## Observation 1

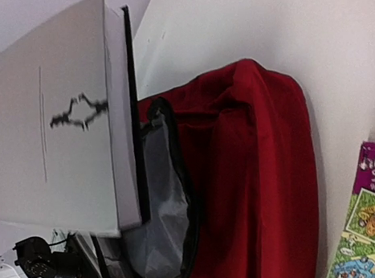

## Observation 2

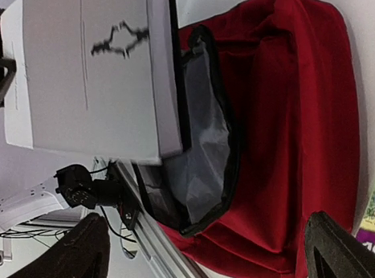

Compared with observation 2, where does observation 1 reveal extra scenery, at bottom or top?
Top.
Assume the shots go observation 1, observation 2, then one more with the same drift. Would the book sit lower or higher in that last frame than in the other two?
Higher.
